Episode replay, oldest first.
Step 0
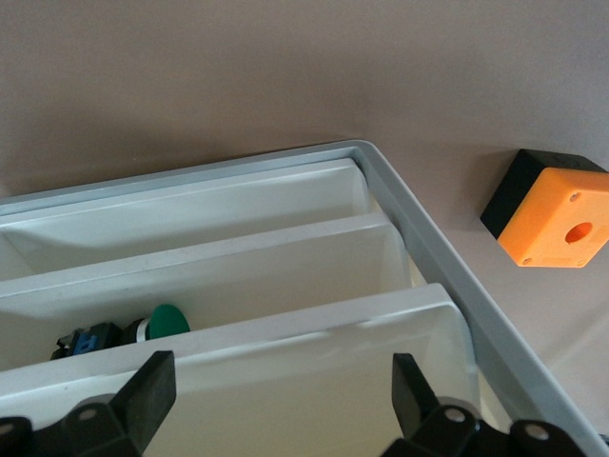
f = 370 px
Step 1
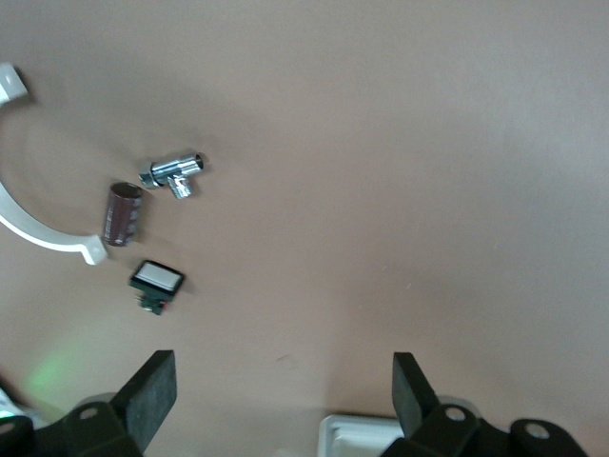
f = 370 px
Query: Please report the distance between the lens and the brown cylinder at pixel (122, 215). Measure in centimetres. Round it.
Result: 36 cm
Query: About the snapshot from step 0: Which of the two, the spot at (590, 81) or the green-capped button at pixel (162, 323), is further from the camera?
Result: the spot at (590, 81)
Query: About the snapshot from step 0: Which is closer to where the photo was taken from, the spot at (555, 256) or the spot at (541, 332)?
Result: the spot at (555, 256)
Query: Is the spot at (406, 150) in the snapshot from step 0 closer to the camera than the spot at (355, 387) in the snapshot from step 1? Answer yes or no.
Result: yes
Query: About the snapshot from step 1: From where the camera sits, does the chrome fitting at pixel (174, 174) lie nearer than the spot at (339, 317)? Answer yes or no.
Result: yes
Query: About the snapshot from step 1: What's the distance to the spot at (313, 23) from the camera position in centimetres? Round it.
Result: 29 cm
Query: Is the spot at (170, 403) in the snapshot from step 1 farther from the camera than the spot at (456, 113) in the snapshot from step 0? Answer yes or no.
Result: no
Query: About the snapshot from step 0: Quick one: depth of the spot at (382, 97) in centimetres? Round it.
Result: 26 cm
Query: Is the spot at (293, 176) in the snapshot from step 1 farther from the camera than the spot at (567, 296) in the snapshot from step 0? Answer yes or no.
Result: no
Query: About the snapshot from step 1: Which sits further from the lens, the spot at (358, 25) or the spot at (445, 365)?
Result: the spot at (445, 365)
